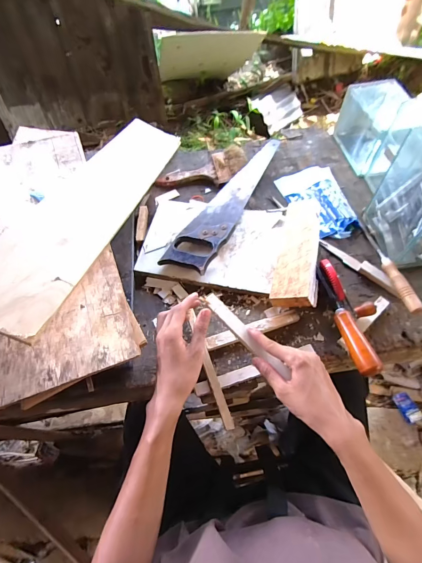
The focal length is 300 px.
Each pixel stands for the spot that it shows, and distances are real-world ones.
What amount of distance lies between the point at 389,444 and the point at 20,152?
138.6 centimetres

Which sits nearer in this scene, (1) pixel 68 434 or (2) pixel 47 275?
(2) pixel 47 275

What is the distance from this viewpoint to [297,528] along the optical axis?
0.361 meters

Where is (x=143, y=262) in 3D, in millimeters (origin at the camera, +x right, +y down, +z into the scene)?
(-134, -37, 598)

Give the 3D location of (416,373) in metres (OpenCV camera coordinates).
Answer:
(0.837, 0.373, 1.220)

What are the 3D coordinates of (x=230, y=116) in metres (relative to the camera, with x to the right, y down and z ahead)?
(0.143, -1.210, 2.197)

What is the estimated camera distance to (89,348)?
0.416 metres

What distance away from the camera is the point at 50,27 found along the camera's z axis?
1836 mm

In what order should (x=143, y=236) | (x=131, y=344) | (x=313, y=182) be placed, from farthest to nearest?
(x=313, y=182) > (x=143, y=236) > (x=131, y=344)

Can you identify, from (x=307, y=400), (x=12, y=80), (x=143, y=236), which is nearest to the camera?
(x=307, y=400)

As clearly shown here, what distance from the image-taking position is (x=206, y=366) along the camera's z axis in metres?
0.477

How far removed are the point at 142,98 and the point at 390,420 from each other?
2374mm

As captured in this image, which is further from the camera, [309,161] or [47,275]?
[309,161]

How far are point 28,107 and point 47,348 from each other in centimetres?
233.2

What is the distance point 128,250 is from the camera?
61.7 centimetres

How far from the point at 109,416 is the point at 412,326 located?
3.271 ft

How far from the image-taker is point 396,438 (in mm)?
1061

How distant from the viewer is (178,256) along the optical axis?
0.571 meters

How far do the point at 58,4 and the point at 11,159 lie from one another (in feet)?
6.139

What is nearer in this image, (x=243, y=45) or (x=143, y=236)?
(x=143, y=236)

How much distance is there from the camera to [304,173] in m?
0.736

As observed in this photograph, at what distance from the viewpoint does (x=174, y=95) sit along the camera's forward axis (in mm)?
2271

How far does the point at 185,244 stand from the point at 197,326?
0.232 meters
